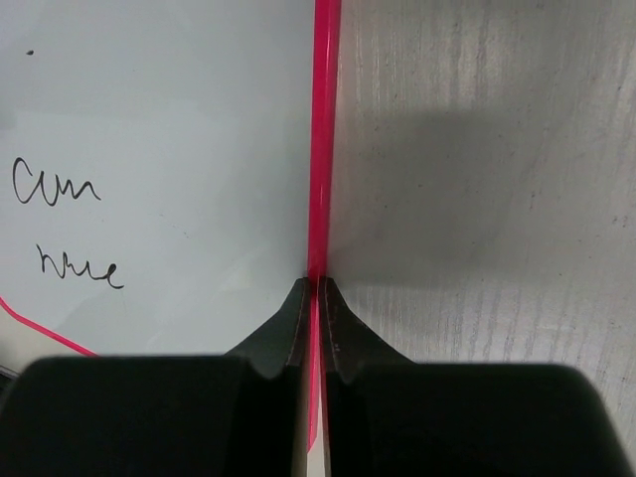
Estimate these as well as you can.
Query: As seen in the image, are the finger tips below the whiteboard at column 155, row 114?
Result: yes
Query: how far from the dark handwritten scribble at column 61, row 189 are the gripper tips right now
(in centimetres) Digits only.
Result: 15.2
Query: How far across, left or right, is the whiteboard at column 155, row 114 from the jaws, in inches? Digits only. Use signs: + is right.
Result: -2.4
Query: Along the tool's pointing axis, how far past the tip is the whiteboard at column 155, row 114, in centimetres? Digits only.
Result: 5.2
